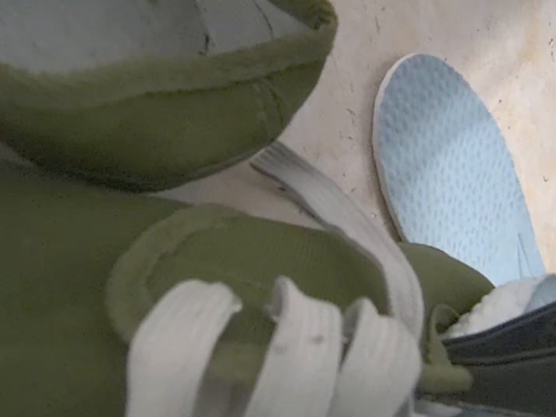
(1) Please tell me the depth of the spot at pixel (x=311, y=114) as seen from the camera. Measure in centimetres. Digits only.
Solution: 18.8
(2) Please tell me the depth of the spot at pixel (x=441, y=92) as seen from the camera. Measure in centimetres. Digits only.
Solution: 22.7
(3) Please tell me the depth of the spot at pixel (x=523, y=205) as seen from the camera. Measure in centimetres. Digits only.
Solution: 27.3
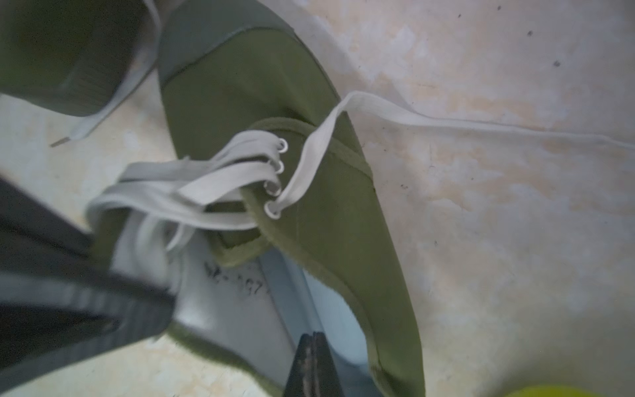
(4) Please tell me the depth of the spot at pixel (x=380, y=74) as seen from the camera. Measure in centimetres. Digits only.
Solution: 14.8
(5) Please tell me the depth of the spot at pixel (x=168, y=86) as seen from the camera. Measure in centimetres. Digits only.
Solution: 13.5
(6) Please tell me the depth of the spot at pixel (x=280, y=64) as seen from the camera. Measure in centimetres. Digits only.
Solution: 11.7
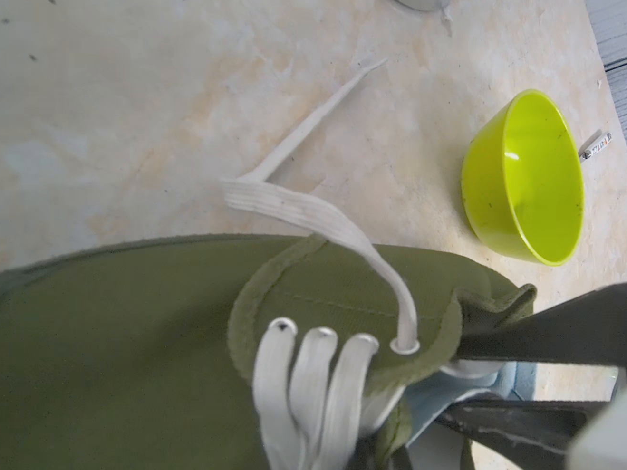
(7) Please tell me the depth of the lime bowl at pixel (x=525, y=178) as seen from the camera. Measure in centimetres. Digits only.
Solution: 23.6
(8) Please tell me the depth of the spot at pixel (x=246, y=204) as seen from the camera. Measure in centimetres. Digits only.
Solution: 15.0
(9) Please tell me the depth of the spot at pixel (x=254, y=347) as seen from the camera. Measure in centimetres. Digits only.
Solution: 9.4
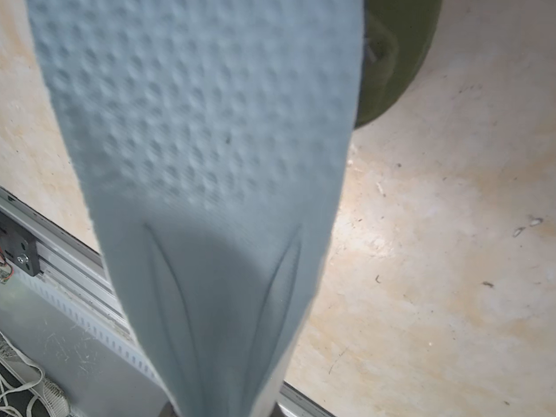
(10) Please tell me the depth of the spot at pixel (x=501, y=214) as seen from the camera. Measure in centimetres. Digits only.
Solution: 16.6
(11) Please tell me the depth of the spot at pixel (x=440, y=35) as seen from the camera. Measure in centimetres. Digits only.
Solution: 14.4
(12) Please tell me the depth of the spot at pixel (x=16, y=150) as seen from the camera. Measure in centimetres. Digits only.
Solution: 26.7
